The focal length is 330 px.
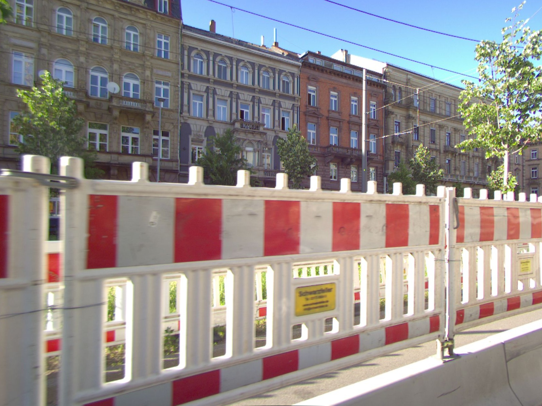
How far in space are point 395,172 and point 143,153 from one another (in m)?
24.3

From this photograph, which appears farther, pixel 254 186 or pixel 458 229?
pixel 254 186

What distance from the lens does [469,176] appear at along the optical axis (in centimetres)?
4712

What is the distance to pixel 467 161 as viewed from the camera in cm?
4806

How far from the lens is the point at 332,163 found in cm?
3653

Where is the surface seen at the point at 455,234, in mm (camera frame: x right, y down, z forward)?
(1308, 216, 2312)

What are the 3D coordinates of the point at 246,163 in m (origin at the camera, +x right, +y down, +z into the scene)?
(-2.16, -3.42, 30.39)

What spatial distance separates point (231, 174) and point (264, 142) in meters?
7.74

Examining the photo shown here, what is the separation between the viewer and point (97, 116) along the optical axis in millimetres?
25799

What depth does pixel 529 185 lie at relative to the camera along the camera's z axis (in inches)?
2572

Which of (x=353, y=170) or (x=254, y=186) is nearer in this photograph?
(x=254, y=186)

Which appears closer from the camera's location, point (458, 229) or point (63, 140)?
point (458, 229)

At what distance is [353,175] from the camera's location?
38120 mm

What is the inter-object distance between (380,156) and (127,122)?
27.6m

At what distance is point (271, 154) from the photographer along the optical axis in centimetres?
3270

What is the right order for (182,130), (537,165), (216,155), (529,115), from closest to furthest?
1. (529,115)
2. (216,155)
3. (182,130)
4. (537,165)

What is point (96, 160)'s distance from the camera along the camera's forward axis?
24219 mm

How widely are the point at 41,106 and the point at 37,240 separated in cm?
426

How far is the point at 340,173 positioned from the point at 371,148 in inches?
287

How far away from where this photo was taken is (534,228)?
2879 mm

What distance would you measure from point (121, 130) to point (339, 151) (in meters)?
20.7

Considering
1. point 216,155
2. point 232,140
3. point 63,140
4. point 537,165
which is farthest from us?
point 537,165

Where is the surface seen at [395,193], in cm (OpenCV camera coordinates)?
(1338, -100, 3540)
